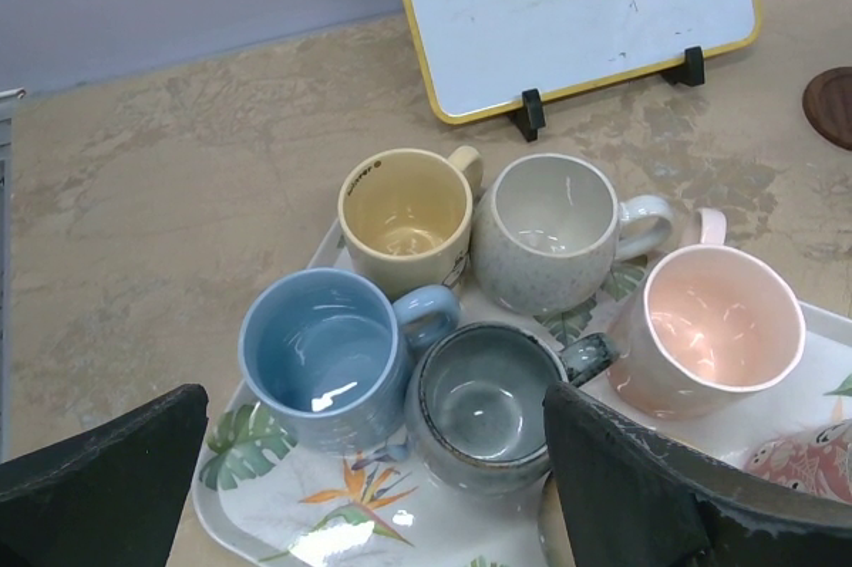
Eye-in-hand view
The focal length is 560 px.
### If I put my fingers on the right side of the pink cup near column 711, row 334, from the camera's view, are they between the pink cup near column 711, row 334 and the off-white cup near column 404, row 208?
no

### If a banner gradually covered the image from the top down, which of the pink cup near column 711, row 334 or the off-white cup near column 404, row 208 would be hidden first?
the off-white cup

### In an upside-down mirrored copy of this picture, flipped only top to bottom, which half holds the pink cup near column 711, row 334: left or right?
right

